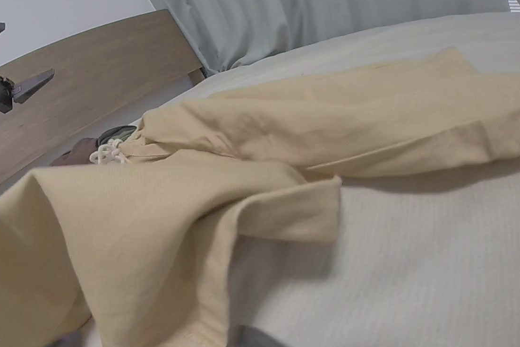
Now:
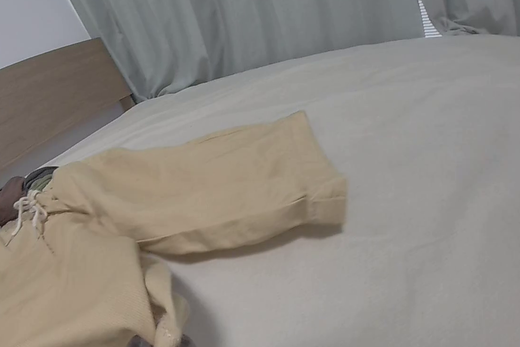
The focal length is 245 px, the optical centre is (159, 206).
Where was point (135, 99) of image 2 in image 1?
[205, 73]
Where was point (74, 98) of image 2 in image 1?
[143, 69]
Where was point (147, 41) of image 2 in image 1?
[219, 11]
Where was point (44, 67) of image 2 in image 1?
[111, 37]
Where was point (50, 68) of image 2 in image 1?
[117, 38]
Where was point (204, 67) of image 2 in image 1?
[284, 36]
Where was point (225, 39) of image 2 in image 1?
[305, 6]
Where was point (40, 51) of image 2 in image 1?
[106, 22]
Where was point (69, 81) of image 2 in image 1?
[137, 52]
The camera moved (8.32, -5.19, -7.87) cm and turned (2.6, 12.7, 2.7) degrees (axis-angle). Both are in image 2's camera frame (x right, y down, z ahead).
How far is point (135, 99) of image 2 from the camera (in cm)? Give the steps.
Match in image 1: (205, 73)
Lens distortion: too large to triangulate
Depth ~ 139.8 cm
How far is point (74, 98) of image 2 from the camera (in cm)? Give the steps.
Match in image 1: (143, 69)
Lens distortion: too large to triangulate
Depth ~ 113.8 cm
